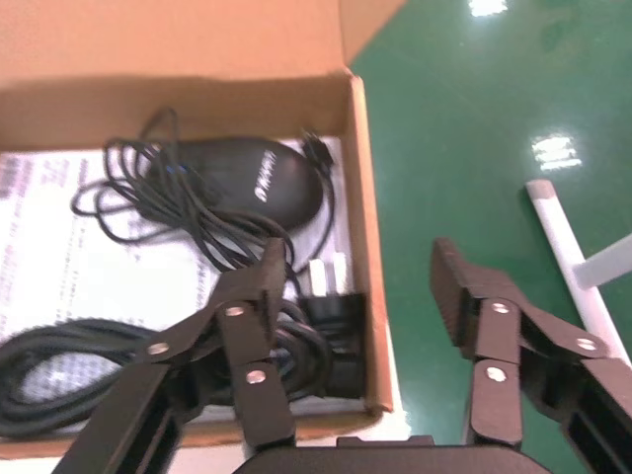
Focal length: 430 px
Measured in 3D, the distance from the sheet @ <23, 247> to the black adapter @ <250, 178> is 14.8 cm.
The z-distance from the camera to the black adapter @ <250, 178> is 25.0 cm.
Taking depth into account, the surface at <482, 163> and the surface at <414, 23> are 53.1 cm apart.
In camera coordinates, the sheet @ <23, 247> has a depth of 27.0 cm.
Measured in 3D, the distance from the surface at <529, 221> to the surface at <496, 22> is 70.2 cm.
